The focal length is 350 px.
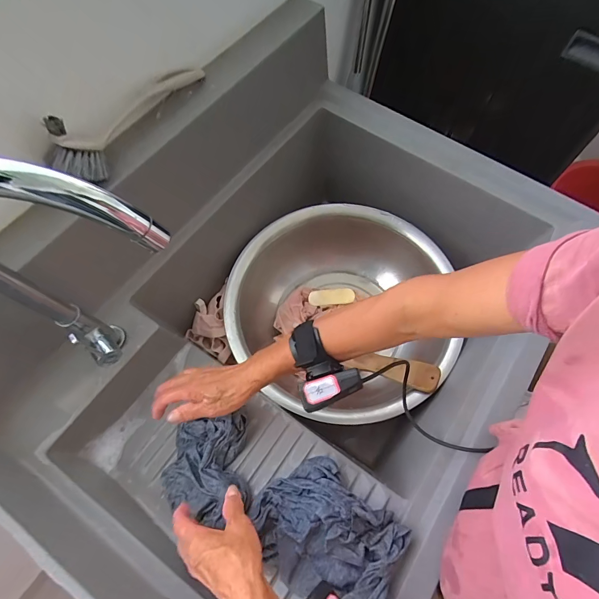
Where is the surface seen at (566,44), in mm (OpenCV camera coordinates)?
(498, -472, 650)

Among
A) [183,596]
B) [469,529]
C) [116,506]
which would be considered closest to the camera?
[469,529]

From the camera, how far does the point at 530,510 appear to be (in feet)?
0.736

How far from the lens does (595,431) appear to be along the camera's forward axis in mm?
197

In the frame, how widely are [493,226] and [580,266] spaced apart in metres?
0.469

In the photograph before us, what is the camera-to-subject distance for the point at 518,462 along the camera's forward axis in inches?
9.81

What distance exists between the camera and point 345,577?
346 mm

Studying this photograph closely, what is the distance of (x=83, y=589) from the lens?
0.324 metres

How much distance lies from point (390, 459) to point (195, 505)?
295 millimetres

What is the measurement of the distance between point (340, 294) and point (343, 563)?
448 millimetres

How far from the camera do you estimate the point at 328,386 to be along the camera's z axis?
0.369m

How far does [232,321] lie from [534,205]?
554 mm

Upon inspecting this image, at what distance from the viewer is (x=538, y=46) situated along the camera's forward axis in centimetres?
67.4

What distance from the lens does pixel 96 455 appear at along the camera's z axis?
0.492 metres

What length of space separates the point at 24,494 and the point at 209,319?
328 mm

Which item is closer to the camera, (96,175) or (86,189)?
(86,189)

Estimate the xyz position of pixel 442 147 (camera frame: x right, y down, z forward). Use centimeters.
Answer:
(26.0, -27.1, 63.0)

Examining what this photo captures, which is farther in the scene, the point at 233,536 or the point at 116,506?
the point at 116,506

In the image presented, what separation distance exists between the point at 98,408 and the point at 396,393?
0.452 metres

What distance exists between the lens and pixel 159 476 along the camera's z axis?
45.3 centimetres

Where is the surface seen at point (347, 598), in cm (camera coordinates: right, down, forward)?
(5.1, 31.1, 33.6)

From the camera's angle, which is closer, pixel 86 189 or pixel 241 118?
pixel 86 189

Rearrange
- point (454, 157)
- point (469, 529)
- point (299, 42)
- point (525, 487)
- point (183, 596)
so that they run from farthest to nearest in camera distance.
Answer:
point (454, 157)
point (299, 42)
point (183, 596)
point (469, 529)
point (525, 487)
